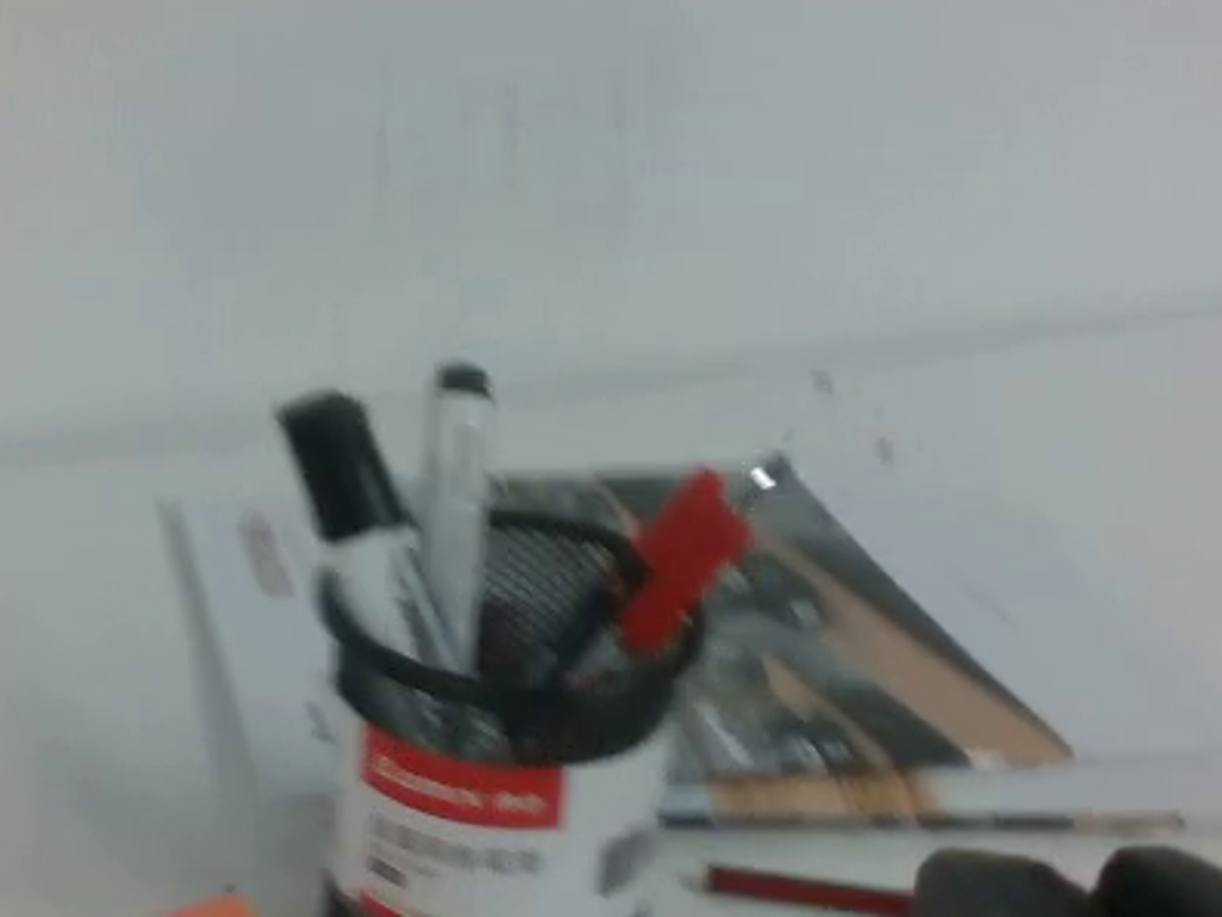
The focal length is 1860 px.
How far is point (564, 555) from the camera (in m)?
0.47
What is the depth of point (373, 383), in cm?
76.4
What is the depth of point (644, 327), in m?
0.79
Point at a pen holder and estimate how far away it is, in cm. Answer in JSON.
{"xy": [494, 795], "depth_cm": 43.2}
